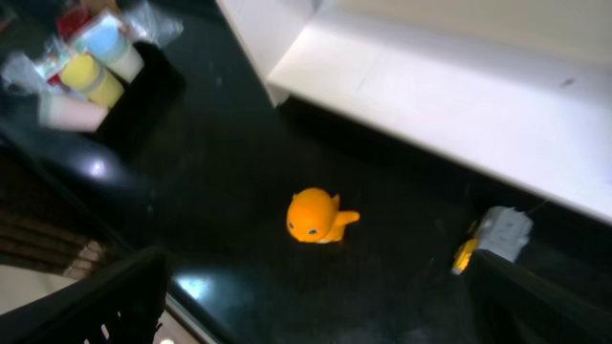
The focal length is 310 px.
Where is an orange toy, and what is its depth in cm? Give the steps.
Pixel: (317, 221)
Edges: (314, 241), (329, 196)
Span in pixels = √((329 − 314)² + (241 − 196)²) = 47 px
Real span ≈ 6.3 cm
Depth = focal length × real span / span in pixels = 310 × 6.3 / 47 = 41.6 cm
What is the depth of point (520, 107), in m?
0.41
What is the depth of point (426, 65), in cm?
46.2
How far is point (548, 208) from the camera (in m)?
0.44
